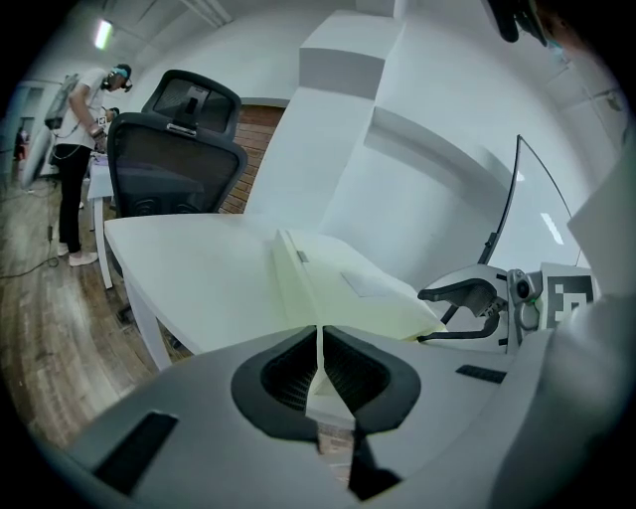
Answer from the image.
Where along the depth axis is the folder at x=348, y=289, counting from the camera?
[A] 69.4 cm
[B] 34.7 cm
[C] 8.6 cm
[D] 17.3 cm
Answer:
D
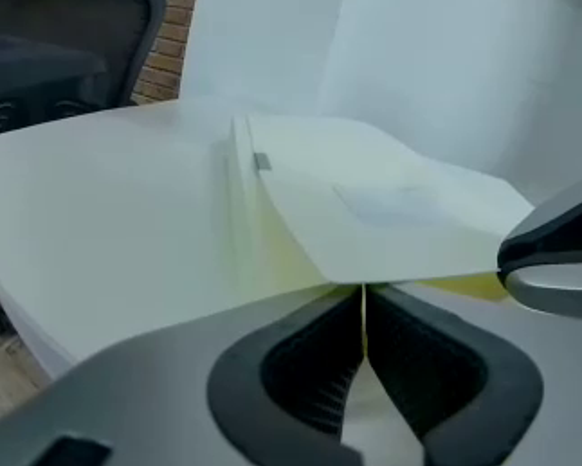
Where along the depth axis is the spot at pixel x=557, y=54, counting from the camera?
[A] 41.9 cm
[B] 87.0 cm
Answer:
A
